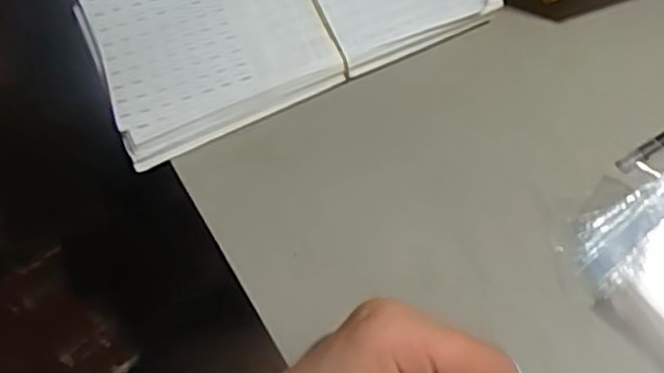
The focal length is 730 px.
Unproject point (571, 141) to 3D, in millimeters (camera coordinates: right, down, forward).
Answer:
(135, -25, 401)

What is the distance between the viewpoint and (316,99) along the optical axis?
445 mm

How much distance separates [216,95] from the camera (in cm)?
44.2

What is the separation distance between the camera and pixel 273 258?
1.320ft

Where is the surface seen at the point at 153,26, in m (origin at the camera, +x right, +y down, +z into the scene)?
(-0.110, -0.100, 0.479)

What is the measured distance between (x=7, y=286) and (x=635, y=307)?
614 millimetres

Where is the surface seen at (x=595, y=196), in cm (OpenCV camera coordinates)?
(14.4, 0.5, 38.6)

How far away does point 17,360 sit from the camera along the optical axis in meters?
0.72

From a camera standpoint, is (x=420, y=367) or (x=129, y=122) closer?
(x=420, y=367)

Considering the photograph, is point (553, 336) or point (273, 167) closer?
point (553, 336)

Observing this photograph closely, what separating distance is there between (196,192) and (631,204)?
0.24 m

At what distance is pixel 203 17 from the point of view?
476 mm

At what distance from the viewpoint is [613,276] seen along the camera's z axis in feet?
1.18

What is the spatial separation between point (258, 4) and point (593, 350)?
0.29 m

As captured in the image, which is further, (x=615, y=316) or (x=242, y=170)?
(x=242, y=170)

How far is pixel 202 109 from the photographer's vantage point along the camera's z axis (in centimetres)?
43.8

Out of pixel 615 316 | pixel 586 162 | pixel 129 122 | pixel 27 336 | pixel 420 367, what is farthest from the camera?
pixel 27 336

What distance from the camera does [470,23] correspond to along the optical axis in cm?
44.5

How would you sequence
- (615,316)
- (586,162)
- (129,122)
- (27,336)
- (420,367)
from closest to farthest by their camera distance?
(420,367) → (615,316) → (586,162) → (129,122) → (27,336)

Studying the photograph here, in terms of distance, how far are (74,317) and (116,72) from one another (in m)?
0.35

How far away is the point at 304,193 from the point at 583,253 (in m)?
0.16

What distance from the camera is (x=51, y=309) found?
29.09 inches

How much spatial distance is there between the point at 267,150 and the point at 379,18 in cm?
10.9
